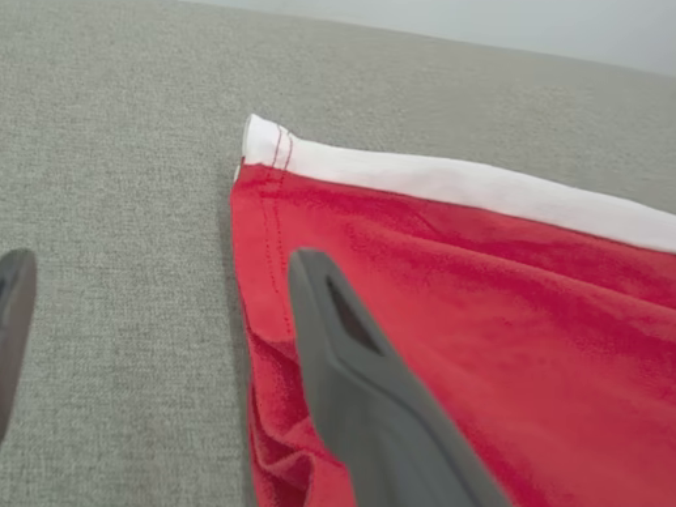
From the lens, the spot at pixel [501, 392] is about 218 millimetres away.
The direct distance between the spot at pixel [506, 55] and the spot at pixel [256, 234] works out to 325 millimetres.
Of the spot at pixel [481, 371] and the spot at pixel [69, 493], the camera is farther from the spot at pixel [481, 371].
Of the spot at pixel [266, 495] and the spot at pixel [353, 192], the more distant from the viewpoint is the spot at pixel [353, 192].
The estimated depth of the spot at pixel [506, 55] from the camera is 481 millimetres.
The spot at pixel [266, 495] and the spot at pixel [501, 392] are 84 millimetres apart.
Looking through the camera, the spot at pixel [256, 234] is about 217 millimetres away.
